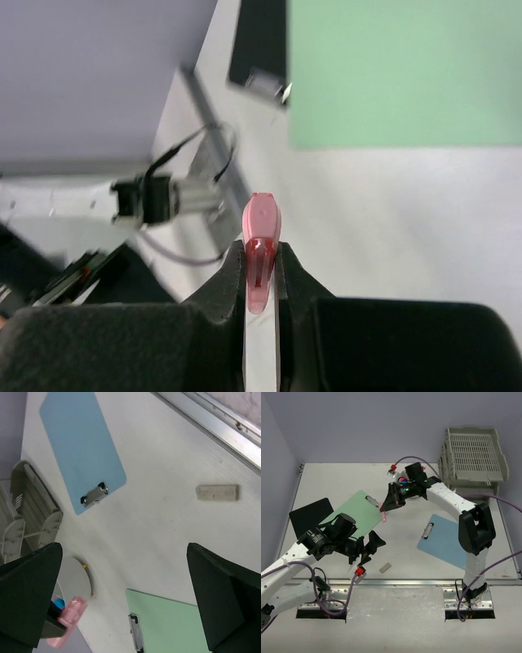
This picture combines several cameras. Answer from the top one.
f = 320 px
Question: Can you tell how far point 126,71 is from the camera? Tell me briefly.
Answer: 630 millimeters from the camera.

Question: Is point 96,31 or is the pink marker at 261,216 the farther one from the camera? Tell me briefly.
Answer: Point 96,31, I'd say.

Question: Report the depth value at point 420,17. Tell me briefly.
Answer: Looks like 265 millimeters.

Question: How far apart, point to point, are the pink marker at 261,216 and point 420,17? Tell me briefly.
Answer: My estimate is 249 millimeters.

